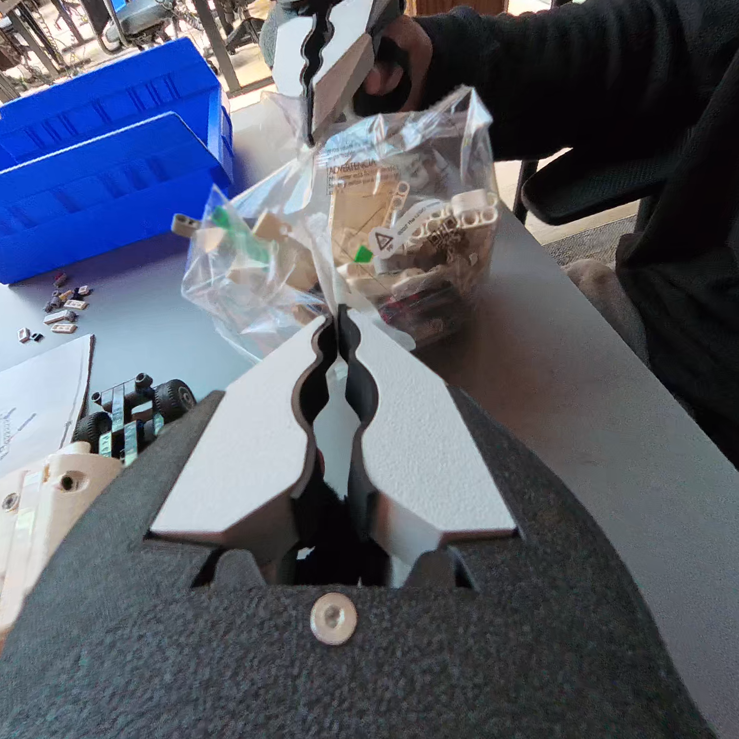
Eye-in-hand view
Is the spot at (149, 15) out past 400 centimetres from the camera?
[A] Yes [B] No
[B] No
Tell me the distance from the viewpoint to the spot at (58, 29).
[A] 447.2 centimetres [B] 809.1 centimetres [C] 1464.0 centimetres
[A] 447.2 centimetres
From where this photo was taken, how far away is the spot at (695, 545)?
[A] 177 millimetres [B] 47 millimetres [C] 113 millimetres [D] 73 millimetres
[A] 177 millimetres
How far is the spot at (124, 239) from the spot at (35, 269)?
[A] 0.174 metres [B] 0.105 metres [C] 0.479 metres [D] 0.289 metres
[B] 0.105 metres
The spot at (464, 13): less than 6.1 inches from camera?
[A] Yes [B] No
[B] No
